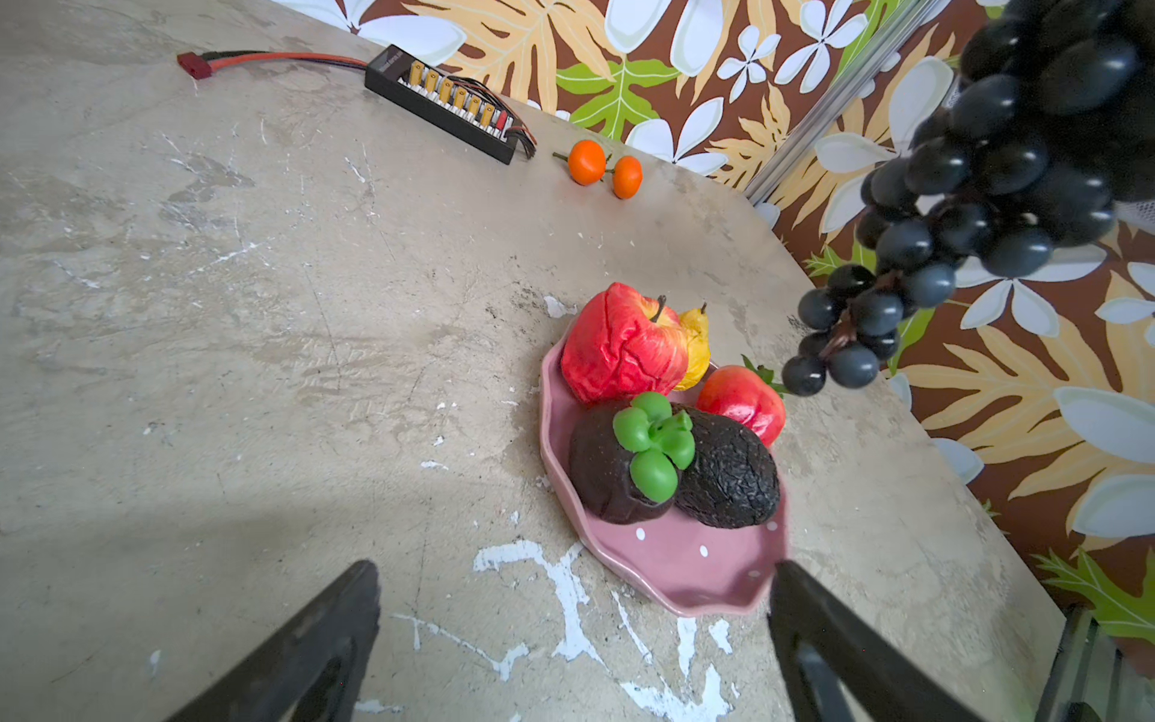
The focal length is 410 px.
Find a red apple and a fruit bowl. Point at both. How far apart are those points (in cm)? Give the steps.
Red apple: at (618, 343), depth ≈ 22.2 cm
Fruit bowl: at (681, 575), depth ≈ 22.8 cm
Difference across the image ≈ 12.7 cm
Depth difference = 22.8 - 22.2 = 0.6 cm
Total distance = √(difference across the image² + depth difference²) = √(12.7² + 0.6²) = 12.7 cm
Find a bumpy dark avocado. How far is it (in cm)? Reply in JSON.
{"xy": [730, 468], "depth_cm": 21.9}
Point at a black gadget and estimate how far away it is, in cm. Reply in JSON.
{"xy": [450, 103], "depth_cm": 39.0}
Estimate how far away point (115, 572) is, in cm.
13.3
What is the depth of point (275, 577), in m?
0.152
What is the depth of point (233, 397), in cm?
17.8
